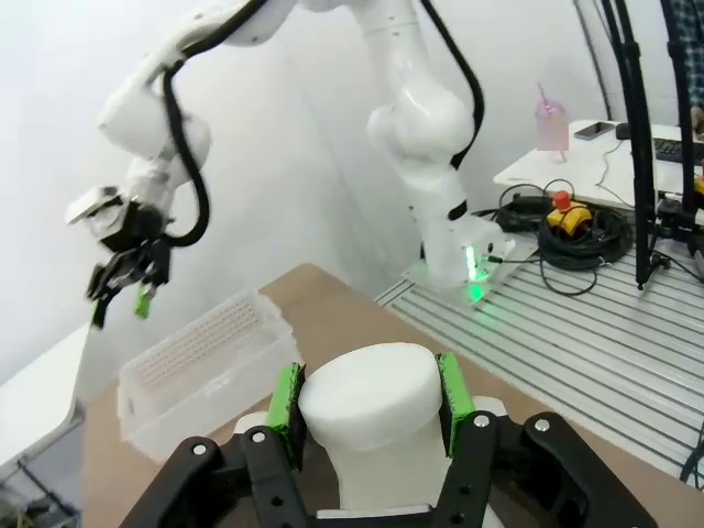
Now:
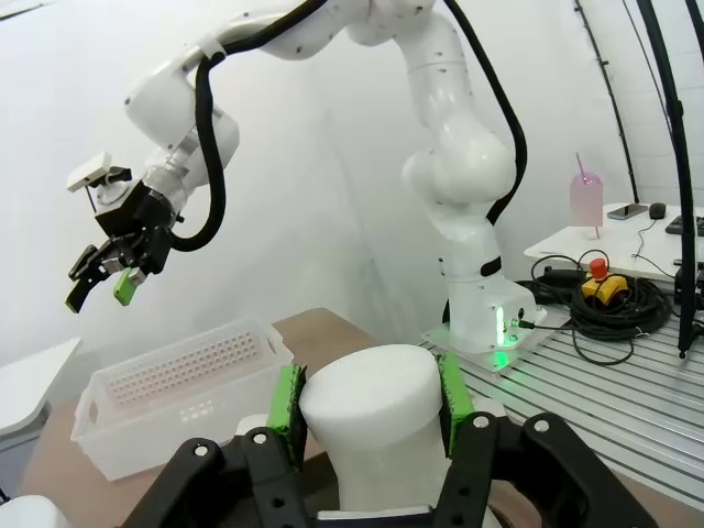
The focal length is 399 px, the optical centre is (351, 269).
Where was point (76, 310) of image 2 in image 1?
[100, 327]
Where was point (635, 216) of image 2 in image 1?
[601, 135]
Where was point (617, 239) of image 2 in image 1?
[583, 163]
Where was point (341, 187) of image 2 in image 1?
[310, 129]
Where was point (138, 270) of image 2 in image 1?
[149, 286]
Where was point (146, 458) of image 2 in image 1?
[187, 436]
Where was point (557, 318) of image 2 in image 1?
[525, 248]
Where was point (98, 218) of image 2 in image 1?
[101, 241]
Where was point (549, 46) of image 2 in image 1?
out of view
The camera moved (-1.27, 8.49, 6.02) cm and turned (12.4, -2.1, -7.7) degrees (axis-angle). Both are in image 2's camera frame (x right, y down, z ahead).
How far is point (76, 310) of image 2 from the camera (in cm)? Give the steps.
In image 1: (100, 327)
Lens distortion: too large to triangulate
Depth by eye ~ 39.7 cm
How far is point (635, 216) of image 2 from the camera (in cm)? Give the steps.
In image 1: (601, 135)
Lens distortion: too large to triangulate
Depth by eye ~ 104.3 cm
